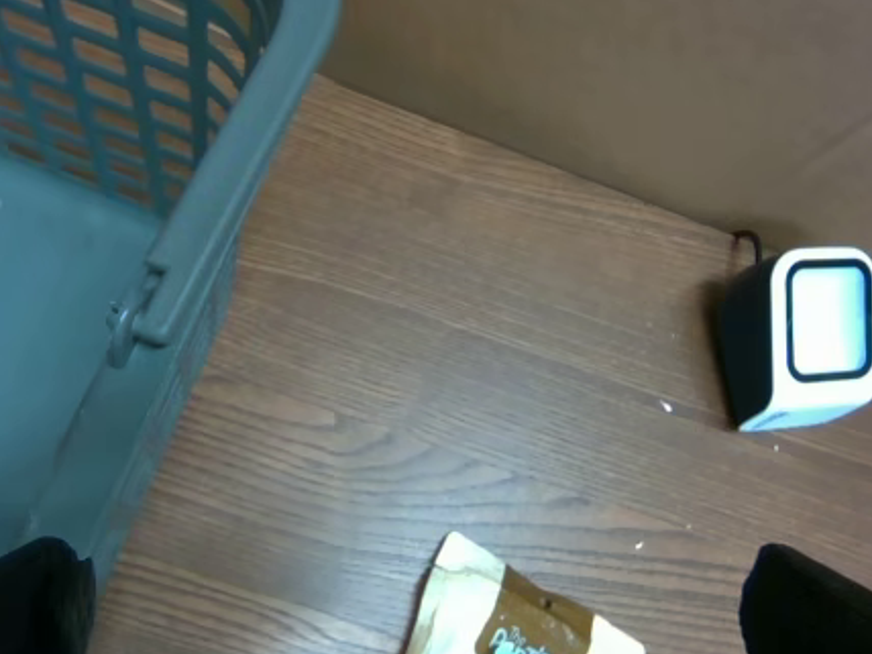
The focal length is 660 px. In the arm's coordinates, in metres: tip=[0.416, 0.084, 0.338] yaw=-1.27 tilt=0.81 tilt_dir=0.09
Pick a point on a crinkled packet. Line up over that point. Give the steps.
Crinkled packet: pixel (483, 610)
Going straight down, the gripper lands at: (284, 570)
Gap right in the image ≈ 0.124 m
Gap up in the image ≈ -0.023 m
Image right, in the arm's axes = (cos(yaw), sin(yaw)) = (cos(-1.27), sin(-1.27)) = (0.296, -0.955)
Image up, in the arm's axes = (-sin(yaw), cos(yaw)) = (0.955, 0.296)
Move = gap right × image right + gap up × image up = 0.124 × (0.296, -0.955) + (-0.023) × (0.955, 0.296) = (0.015, -0.125) m
Goal = tip + move = (0.416, 0.084) + (0.015, -0.125) = (0.431, -0.041) m
Length of the move = √(0.015² + (-0.125)²) = 0.126 m
Lined up before the move (within 0.02 m)? 0.126 ≥ 0.02, so no
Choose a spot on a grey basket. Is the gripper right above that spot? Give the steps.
Grey basket: pixel (13, 147)
Going straight down, the gripper lands at: (284, 570)
Gap right in the image ≈ -0.187 m
Gap up in the image ≈ 0.248 m
Image right, in the arm's axes = (cos(yaw), sin(yaw)) = (cos(-1.27), sin(-1.27)) = (0.296, -0.955)
Image up, in the arm's axes = (-sin(yaw), cos(yaw)) = (0.955, 0.296)
Move = gap right × image right + gap up × image up = -0.187 × (0.296, -0.955) + 0.248 × (0.955, 0.296) = (0.181, 0.252) m
Goal = tip + move = (0.416, 0.084) + (0.181, 0.252) = (0.597, 0.336) m
Length of the move = √(0.181² + 0.252²) = 0.310 m
Lined up (within 0.02 m)? 0.310 ≥ 0.02, so no
